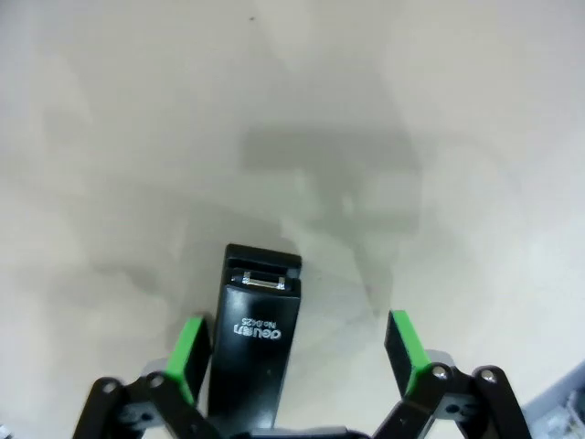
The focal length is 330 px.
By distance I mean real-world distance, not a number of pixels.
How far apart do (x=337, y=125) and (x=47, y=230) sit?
140mm

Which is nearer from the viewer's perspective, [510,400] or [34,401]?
[510,400]

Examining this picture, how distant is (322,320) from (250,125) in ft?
0.309

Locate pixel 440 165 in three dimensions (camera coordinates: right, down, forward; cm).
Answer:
(6.3, -2.6, 13.2)

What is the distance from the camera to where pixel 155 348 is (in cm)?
15.4

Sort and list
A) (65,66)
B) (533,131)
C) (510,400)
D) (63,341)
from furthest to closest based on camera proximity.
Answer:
(63,341)
(533,131)
(65,66)
(510,400)

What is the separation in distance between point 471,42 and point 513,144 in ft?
0.172

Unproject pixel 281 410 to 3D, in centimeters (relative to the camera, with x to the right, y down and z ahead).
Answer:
(-0.7, 10.9, 17.6)

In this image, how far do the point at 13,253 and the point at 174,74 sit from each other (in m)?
0.126

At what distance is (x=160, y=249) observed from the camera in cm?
13.6

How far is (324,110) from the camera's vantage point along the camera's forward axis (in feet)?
0.397

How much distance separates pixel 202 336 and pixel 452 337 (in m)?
0.136

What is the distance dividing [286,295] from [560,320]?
0.209 metres

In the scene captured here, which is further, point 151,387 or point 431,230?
point 431,230

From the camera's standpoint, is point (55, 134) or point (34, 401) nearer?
point (55, 134)

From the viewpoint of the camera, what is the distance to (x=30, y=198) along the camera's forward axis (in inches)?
4.78

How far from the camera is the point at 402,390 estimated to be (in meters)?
0.107

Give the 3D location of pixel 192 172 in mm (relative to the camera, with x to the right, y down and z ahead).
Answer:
(-40, -21, 125)

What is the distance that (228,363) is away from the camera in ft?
0.397

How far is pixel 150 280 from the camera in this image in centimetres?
14.0

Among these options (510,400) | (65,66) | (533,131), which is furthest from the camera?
(533,131)

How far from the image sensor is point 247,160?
126 mm

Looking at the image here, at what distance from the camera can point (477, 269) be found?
6.02 inches
